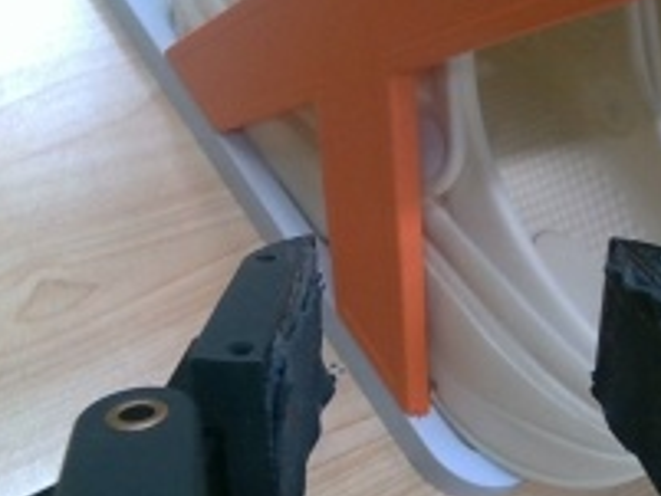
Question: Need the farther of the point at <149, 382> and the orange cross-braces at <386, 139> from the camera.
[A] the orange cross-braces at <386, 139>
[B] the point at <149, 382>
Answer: [B] the point at <149, 382>

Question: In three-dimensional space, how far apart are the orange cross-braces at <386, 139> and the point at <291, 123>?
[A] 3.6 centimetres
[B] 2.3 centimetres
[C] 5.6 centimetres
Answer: [C] 5.6 centimetres

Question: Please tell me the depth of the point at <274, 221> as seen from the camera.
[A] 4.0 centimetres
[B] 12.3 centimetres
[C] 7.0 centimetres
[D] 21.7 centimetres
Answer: [D] 21.7 centimetres

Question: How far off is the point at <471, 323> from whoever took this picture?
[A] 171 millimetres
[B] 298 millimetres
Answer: [A] 171 millimetres

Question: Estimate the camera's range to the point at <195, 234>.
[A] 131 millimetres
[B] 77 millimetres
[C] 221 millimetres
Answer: [C] 221 millimetres

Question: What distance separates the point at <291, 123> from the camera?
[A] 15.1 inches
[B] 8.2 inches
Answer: [B] 8.2 inches

